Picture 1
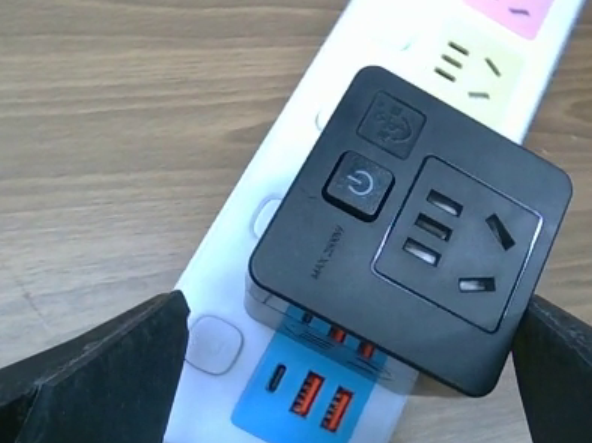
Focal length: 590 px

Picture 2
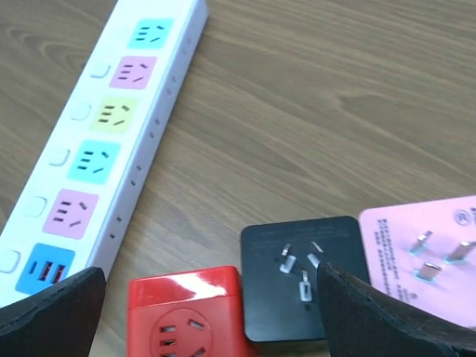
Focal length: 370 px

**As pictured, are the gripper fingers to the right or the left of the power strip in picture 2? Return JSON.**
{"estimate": "right"}

